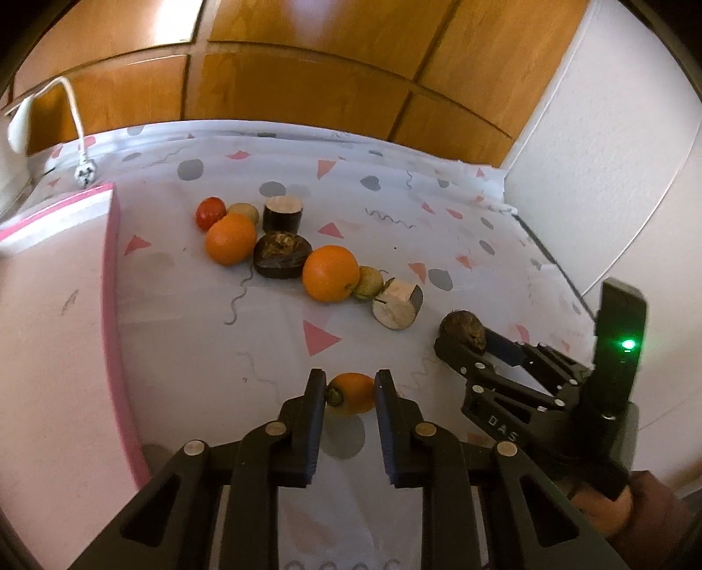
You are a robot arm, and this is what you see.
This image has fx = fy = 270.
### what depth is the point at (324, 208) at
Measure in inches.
approximately 10.9 inches

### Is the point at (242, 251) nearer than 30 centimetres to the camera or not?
yes

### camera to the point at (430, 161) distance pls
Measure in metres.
approximately 0.488 metres

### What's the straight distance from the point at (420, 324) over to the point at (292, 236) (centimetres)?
approximately 12.1 centimetres

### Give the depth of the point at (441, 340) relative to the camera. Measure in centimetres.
approximately 19.5 centimetres

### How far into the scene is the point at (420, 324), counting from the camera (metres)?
approximately 0.212 metres

